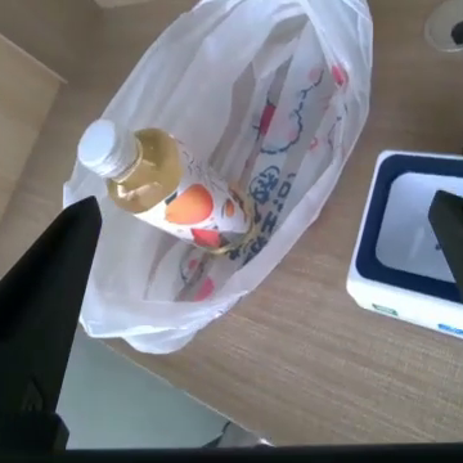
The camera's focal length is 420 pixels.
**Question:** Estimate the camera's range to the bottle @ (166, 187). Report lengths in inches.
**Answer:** It's 12.2 in away.

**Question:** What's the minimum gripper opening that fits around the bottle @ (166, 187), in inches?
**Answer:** 2.5 in, roughly.

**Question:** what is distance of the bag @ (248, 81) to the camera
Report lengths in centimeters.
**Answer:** The camera is 45.9 cm from the bag @ (248, 81).

